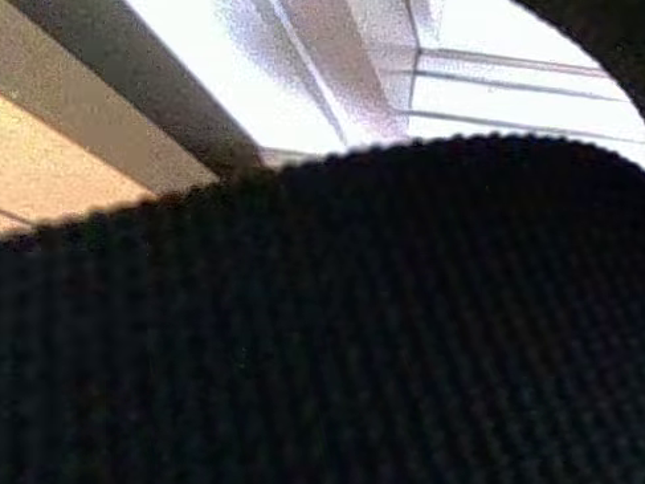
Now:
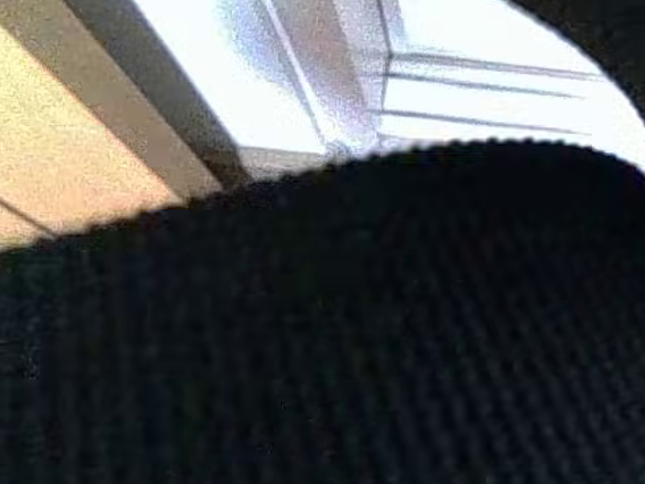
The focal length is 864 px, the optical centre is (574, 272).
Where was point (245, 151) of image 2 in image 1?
[261, 152]
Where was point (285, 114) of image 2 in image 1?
[303, 118]
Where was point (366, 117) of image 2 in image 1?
[392, 119]
